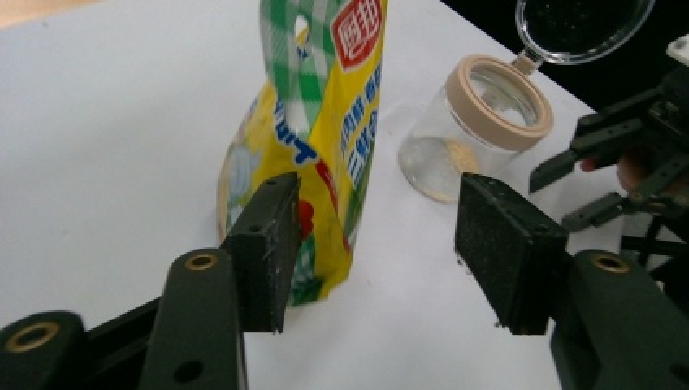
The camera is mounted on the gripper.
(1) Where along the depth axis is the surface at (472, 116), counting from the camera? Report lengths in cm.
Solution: 23.4 centimetres
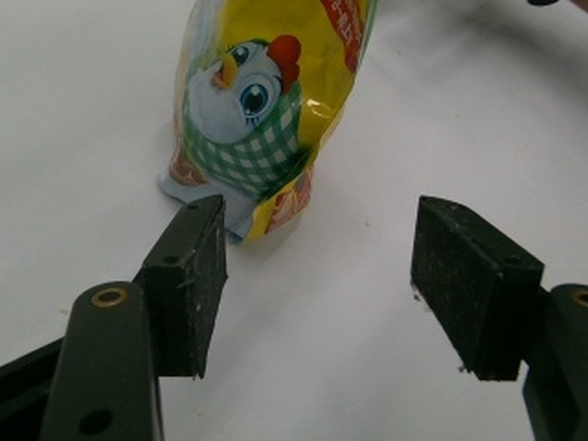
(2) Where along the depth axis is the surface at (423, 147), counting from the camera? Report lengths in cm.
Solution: 25.0 centimetres
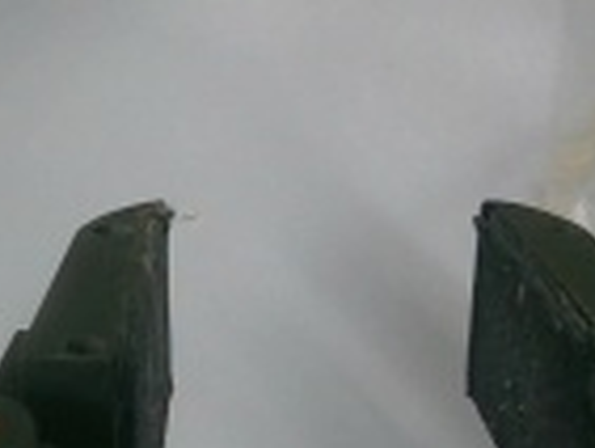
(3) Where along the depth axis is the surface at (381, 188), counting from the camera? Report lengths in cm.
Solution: 17.6 centimetres
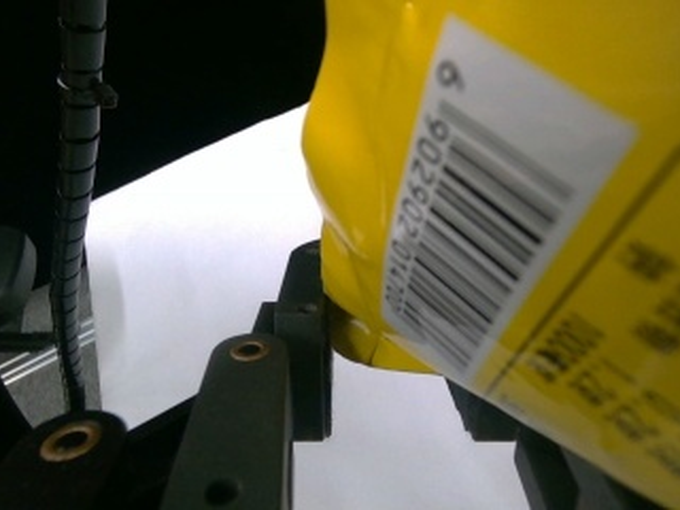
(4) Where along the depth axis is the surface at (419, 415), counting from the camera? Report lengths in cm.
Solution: 21.5 centimetres
